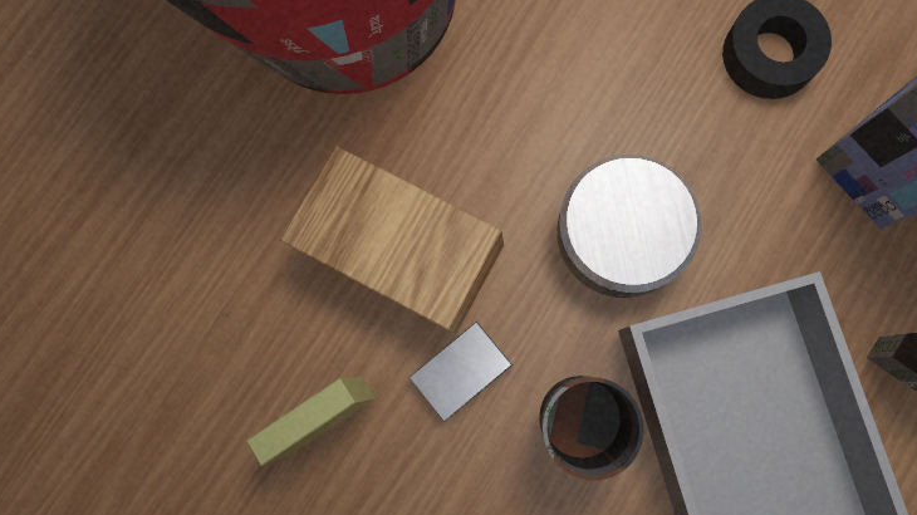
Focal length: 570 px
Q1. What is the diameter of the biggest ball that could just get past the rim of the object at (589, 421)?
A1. approximately 4.8 cm

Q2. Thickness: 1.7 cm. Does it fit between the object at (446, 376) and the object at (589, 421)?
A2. yes

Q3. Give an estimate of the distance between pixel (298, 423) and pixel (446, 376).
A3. approximately 8.8 cm

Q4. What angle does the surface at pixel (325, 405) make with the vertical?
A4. approximately 90 deg

